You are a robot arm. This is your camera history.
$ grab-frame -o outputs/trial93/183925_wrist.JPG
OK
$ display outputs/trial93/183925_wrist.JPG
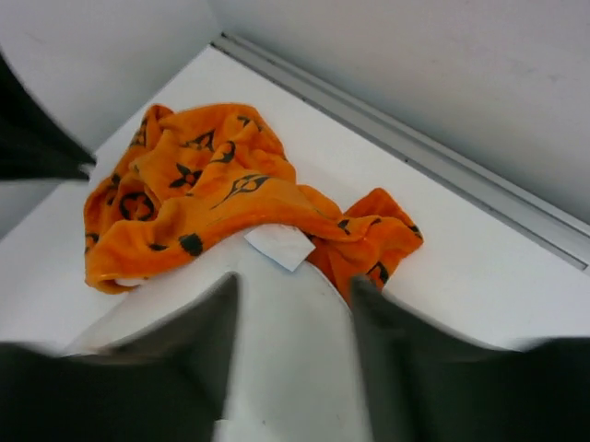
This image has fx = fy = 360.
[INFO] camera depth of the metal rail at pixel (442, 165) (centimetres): 46.6
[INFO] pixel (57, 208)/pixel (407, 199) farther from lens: pixel (57, 208)
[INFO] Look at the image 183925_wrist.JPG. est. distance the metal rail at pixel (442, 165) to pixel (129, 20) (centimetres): 63.2
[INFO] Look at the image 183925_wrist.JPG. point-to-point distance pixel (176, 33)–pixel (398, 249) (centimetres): 66.4
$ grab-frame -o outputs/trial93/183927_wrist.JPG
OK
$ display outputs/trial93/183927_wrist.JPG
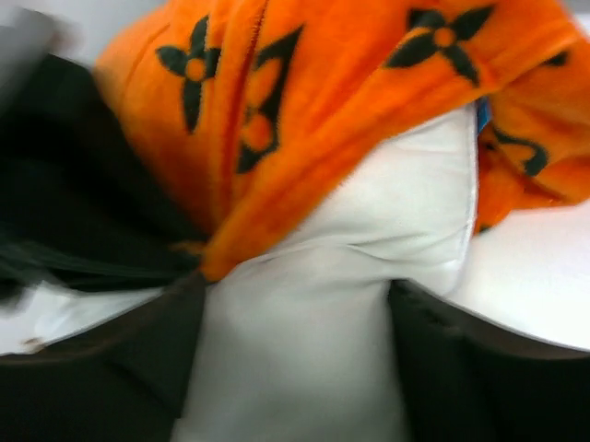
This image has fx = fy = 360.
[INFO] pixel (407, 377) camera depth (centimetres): 11.9
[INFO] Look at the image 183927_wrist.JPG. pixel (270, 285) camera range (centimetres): 13.4
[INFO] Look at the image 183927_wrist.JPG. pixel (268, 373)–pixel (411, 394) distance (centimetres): 4.9
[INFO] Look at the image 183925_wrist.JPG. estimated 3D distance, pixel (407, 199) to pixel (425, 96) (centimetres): 13.1
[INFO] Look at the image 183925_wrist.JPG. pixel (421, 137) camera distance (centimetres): 49.4
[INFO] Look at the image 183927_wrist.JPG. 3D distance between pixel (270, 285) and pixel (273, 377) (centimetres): 3.3
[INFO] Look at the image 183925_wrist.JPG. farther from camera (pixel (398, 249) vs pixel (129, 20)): pixel (129, 20)
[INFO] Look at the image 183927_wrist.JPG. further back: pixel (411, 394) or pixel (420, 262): pixel (420, 262)
